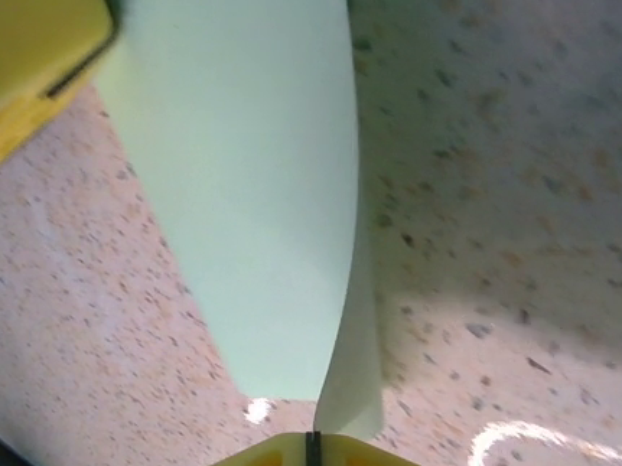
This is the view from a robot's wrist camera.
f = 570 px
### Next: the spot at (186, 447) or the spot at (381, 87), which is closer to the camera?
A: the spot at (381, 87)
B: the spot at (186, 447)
A

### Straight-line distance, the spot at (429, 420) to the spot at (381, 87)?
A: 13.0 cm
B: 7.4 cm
B

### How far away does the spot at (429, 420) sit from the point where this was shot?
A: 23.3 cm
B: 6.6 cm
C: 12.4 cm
C

